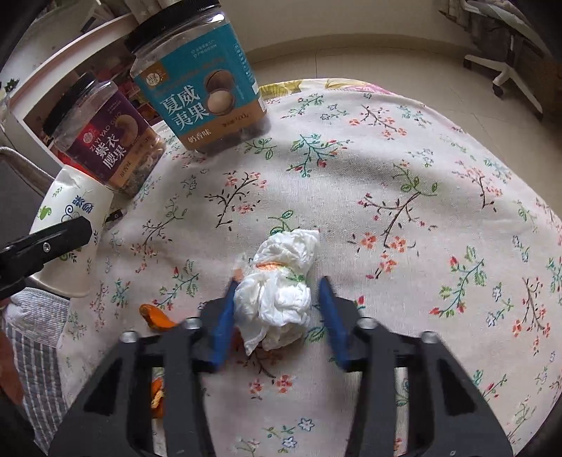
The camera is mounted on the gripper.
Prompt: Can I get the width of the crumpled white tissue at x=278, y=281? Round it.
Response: About 4 cm.

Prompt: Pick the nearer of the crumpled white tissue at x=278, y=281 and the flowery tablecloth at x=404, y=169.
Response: The crumpled white tissue.

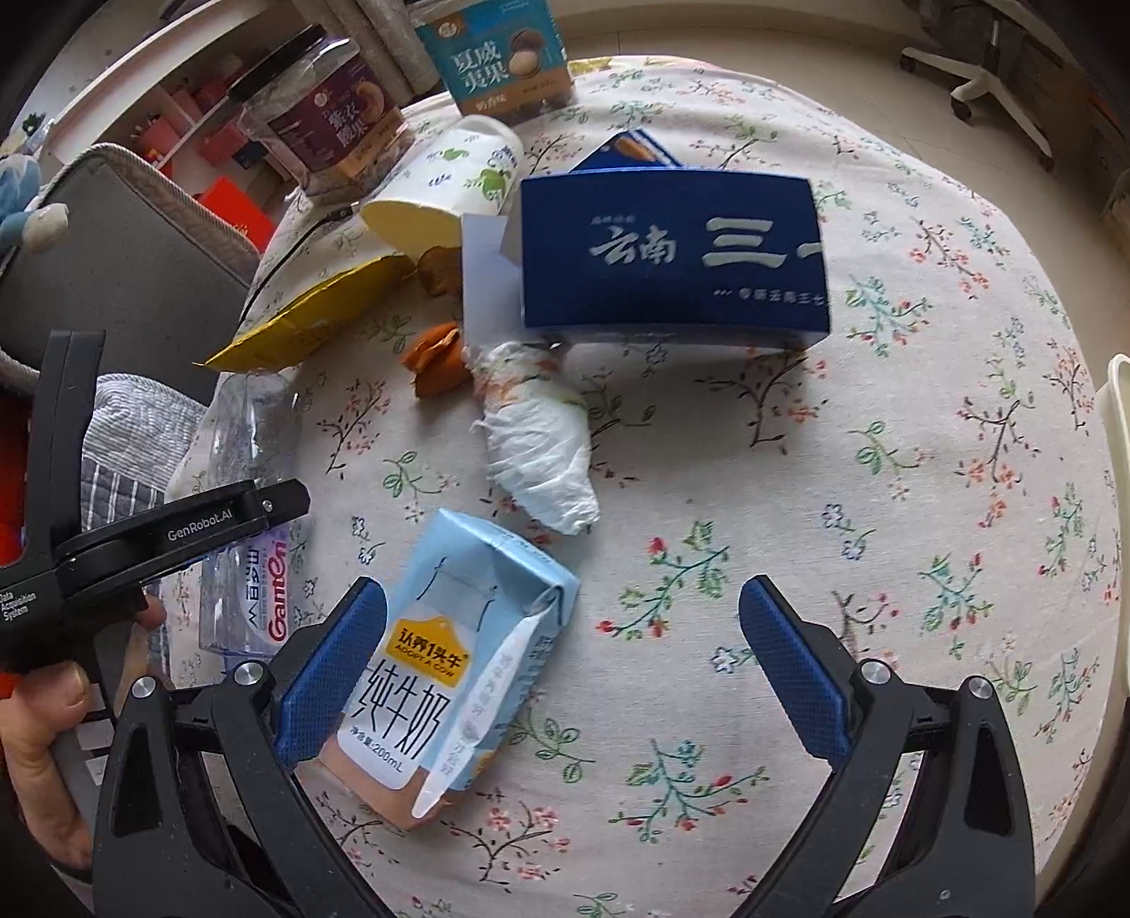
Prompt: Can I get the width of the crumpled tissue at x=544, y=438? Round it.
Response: About 4 cm.

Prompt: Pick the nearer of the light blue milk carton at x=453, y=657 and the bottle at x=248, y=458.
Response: The light blue milk carton.

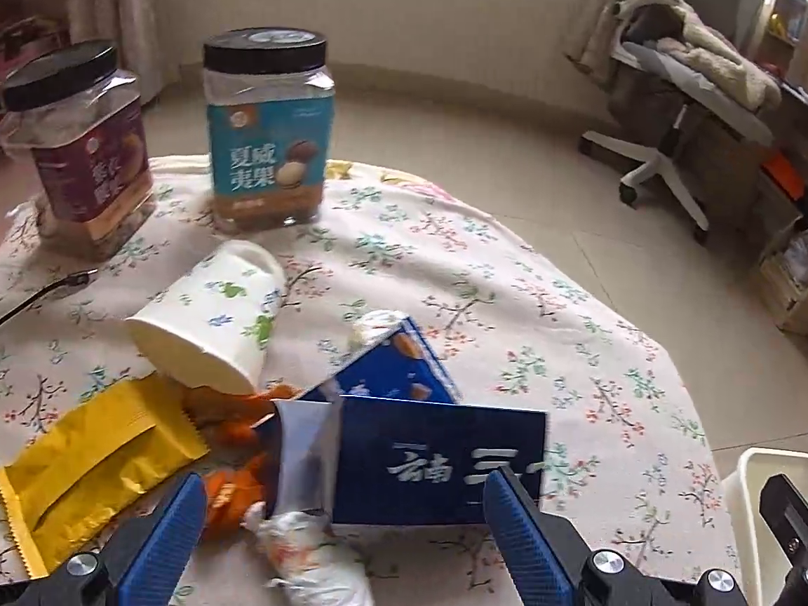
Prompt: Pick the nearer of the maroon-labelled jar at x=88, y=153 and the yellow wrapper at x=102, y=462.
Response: The yellow wrapper.

